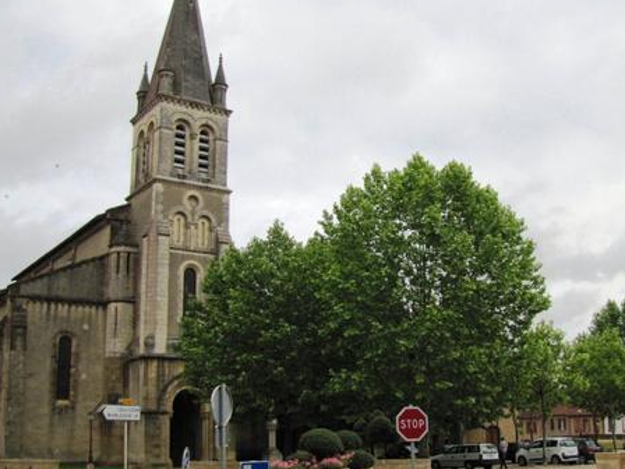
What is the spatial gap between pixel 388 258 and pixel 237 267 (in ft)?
33.5

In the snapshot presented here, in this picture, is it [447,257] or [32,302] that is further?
[32,302]

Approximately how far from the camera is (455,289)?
31812mm

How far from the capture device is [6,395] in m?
44.5

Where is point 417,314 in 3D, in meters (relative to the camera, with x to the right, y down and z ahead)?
(4.14, 3.15, 31.65)

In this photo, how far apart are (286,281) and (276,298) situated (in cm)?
96

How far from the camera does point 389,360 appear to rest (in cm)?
3162

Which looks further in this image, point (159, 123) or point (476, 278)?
point (159, 123)

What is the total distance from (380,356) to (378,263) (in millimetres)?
3785

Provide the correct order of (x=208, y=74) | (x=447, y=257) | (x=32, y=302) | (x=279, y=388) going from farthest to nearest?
(x=208, y=74)
(x=32, y=302)
(x=279, y=388)
(x=447, y=257)

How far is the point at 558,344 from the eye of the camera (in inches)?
1798

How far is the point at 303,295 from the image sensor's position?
37.8 m

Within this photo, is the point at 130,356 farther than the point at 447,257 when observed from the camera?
Yes

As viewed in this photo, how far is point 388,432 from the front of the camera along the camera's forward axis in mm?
20923

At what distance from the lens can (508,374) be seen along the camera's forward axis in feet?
107

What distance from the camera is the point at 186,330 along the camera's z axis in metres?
42.6

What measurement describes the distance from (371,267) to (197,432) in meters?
20.0

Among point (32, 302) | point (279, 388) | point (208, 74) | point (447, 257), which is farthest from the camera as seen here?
point (208, 74)

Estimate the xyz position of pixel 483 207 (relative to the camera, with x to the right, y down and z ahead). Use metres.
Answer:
(7.15, -1.14, 33.66)

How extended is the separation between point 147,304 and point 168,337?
2.22 meters

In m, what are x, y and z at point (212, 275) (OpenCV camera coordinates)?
(-5.12, 2.13, 42.18)

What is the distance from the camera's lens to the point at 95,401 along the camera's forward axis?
1850 inches

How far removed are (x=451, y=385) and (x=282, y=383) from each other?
9.79 meters
